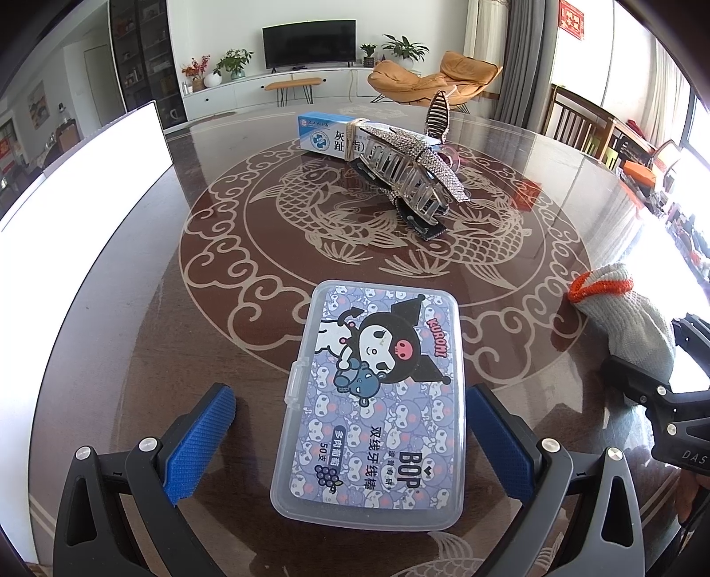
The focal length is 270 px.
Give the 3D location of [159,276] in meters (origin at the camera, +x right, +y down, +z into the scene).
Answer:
(-0.139, -0.023, 0.166)

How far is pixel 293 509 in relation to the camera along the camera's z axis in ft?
0.21

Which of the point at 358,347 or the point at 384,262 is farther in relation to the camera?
the point at 384,262

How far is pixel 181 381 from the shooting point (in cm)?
12.2

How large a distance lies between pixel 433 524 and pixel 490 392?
57 mm

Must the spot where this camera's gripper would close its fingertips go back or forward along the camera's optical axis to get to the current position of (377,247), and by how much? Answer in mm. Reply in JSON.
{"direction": "forward", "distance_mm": 45}

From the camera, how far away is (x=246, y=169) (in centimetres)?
25.3

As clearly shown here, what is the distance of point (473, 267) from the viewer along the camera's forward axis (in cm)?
16.6

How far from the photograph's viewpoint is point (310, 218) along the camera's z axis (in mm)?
194

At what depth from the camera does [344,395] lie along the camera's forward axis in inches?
3.34

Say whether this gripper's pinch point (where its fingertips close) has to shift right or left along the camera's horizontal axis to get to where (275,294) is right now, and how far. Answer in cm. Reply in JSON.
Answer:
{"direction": "left", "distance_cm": 4.1}

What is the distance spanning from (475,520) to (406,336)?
0.09m

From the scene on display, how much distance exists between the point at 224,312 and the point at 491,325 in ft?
0.50

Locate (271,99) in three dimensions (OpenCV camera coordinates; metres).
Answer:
(-0.792, -2.164, 2.164)

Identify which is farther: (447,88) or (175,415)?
(447,88)

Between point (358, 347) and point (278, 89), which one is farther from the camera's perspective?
point (278, 89)

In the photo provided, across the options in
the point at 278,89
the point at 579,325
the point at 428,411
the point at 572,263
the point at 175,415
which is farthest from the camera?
the point at 278,89

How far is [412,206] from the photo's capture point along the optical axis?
0.18 meters

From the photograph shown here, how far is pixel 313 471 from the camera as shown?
0.07 metres

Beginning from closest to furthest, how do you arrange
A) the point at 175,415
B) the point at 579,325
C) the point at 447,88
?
the point at 175,415, the point at 579,325, the point at 447,88

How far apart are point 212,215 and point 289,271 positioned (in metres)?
0.11

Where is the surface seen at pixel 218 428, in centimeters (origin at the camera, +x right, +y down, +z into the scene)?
(-5.2, 4.8, 9.3)

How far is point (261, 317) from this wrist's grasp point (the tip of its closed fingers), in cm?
5.7

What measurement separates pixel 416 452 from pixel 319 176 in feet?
0.77

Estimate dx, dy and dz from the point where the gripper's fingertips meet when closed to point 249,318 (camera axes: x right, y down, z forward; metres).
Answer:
(-0.054, -0.029, 0.014)

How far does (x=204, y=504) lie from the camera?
87 millimetres

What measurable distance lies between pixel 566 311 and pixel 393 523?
0.566 feet
